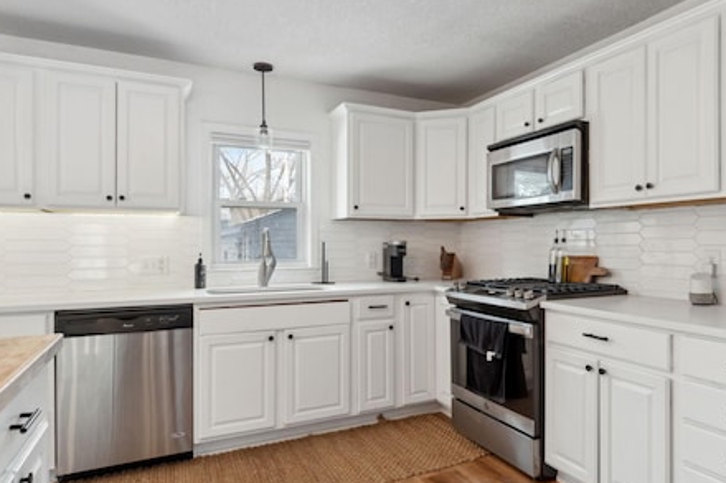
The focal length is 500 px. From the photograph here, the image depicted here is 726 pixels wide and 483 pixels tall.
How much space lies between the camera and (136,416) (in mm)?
2871

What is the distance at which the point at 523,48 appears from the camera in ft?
10.5

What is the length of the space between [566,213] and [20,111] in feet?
10.8

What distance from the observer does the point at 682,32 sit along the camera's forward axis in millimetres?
2104

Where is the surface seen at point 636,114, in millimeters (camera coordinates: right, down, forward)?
(1357, -629, 2336)

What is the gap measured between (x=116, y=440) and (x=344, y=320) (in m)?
1.40

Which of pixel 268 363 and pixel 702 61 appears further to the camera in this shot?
pixel 268 363

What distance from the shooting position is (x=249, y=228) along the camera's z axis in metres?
3.86

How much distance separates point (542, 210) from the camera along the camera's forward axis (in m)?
3.06

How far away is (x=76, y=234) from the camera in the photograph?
10.9ft

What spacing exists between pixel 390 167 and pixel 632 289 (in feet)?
6.31

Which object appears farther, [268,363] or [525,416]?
[268,363]

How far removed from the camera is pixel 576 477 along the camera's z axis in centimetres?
231

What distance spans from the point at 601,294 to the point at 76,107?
317 cm

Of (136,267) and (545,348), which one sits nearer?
(545,348)

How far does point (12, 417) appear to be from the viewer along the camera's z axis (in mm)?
1268

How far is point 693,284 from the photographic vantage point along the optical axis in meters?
2.26

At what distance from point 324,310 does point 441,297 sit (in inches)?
33.2

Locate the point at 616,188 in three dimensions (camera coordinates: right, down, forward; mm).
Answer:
(1320, -273, 2460)

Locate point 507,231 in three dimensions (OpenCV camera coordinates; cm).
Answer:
(113, -8, 378)

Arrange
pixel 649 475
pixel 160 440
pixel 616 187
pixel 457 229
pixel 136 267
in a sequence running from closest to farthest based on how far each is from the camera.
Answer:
pixel 649 475 < pixel 616 187 < pixel 160 440 < pixel 136 267 < pixel 457 229

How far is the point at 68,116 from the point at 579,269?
3.16 meters

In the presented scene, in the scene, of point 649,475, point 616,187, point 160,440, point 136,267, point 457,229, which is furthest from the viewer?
point 457,229
